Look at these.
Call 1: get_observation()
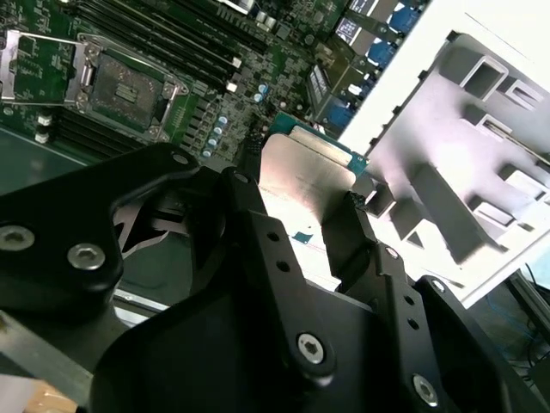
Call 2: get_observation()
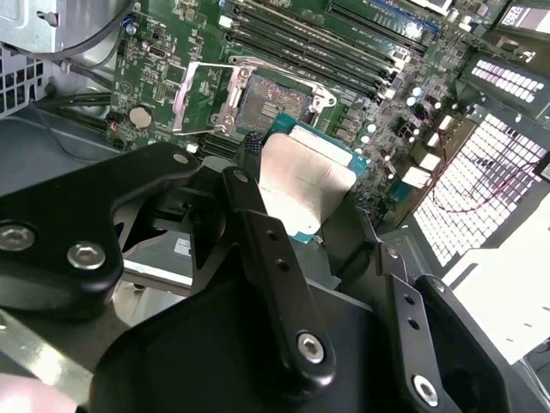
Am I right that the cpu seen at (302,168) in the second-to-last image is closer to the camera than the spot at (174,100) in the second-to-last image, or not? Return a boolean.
True
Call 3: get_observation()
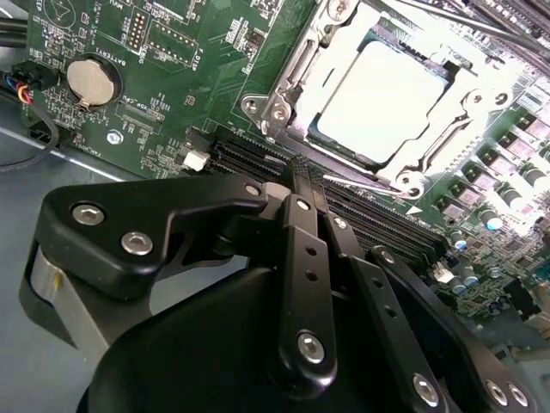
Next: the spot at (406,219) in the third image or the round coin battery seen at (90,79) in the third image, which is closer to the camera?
The nearer one is the round coin battery seen at (90,79) in the third image.
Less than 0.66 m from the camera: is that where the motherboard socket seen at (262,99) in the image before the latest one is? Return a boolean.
True
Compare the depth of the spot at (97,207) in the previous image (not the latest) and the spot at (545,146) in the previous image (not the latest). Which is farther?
The farther one is the spot at (545,146) in the previous image (not the latest).
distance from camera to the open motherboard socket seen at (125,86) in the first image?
About 0.317 m from the camera.
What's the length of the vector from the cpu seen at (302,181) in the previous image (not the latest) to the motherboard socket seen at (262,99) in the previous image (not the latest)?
About 0.184 m apart.
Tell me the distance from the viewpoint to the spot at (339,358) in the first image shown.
It's roughly 0.070 m from the lens.
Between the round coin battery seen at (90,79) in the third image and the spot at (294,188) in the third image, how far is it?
approx 0.099 m
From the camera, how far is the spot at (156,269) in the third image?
It's 0.070 m away.
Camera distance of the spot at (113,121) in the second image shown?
Maybe 0.310 m.
